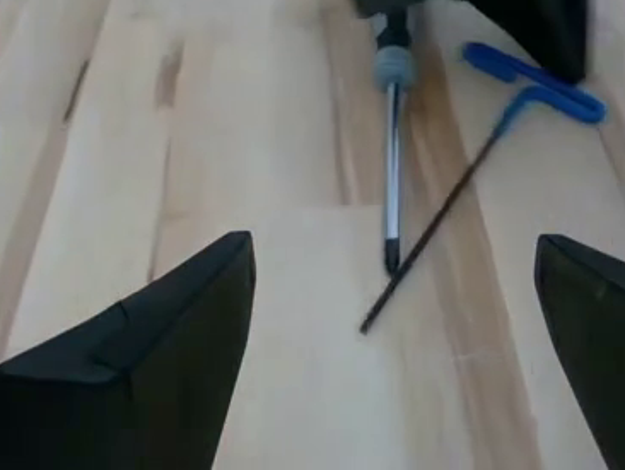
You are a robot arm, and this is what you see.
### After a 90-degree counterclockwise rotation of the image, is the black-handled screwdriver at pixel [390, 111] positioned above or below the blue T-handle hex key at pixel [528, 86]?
below

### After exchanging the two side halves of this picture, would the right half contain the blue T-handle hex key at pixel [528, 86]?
no

